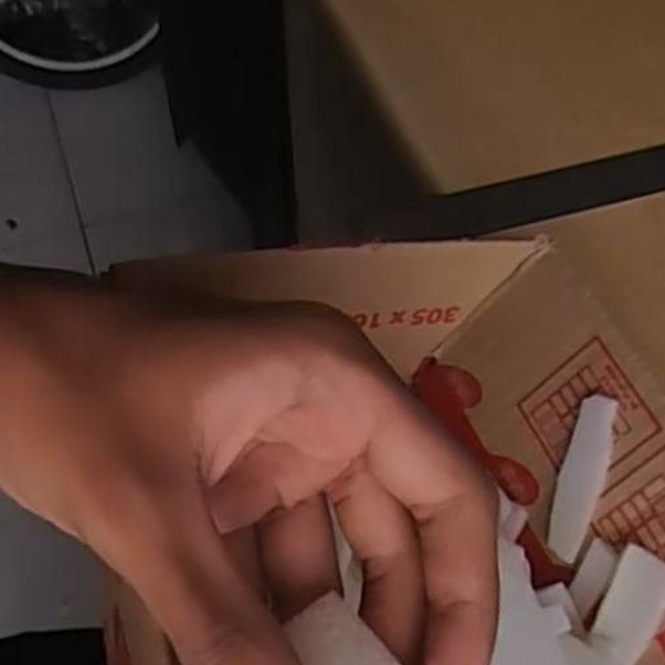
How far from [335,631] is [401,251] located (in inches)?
6.21

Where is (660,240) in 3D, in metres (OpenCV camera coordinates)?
(0.148, -0.042, 0.384)

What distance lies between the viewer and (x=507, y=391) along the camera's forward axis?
1.051ft

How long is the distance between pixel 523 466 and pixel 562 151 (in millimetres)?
178

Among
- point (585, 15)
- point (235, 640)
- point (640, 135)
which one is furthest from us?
point (585, 15)

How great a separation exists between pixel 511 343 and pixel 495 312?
0.015 m

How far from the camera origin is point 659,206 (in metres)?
0.394

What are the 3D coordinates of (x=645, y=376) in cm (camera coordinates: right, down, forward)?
(10.5, 1.5, 28.5)

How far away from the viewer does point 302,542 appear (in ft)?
0.638

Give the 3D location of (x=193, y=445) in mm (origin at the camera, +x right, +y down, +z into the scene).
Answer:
(-27, 22, 167)

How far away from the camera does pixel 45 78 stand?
152.0 cm

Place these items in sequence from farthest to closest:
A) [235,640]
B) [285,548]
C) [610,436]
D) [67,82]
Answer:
[67,82]
[610,436]
[285,548]
[235,640]

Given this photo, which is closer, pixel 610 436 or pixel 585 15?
pixel 610 436

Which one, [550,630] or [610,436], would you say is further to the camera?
[610,436]

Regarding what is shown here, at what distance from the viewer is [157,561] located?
15.8 centimetres

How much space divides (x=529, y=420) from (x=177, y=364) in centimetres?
18.0

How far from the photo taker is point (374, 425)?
7.00 inches

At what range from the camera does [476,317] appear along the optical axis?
0.337 meters

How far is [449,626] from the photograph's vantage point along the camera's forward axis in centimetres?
17.4

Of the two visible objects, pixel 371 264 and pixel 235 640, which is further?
pixel 371 264

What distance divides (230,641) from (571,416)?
0.580ft

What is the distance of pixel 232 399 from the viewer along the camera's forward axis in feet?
0.553

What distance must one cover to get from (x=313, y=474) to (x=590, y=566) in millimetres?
133
